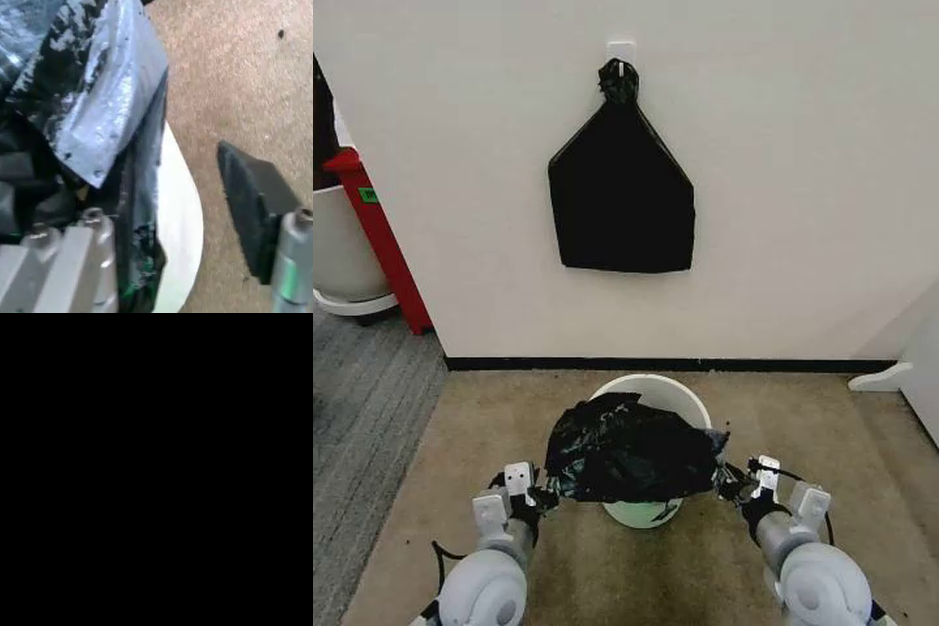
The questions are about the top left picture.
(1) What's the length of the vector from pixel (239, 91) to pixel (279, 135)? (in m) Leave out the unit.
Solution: 0.073
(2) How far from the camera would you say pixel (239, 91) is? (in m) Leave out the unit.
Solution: 0.371
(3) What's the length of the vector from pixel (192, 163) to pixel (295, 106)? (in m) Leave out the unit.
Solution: 0.140
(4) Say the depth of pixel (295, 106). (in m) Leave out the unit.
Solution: 0.334
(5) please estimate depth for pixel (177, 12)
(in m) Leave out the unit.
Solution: 0.482
